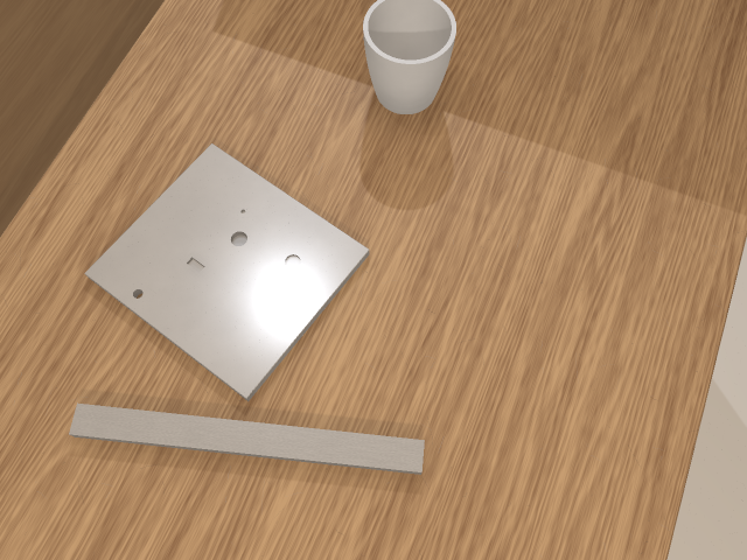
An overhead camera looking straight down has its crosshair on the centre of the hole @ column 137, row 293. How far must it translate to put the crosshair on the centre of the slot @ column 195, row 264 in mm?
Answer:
55 mm
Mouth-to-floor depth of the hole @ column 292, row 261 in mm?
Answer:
3 mm
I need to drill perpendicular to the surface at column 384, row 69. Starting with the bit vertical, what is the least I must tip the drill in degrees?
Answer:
86 degrees
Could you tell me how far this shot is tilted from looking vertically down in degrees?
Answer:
23 degrees
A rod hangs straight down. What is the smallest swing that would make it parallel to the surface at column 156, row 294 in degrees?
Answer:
90 degrees
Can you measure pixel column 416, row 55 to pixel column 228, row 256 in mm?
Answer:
278 mm
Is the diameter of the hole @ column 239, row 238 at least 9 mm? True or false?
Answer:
true
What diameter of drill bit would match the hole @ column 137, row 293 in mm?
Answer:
9 mm
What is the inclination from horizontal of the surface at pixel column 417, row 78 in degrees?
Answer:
86 degrees
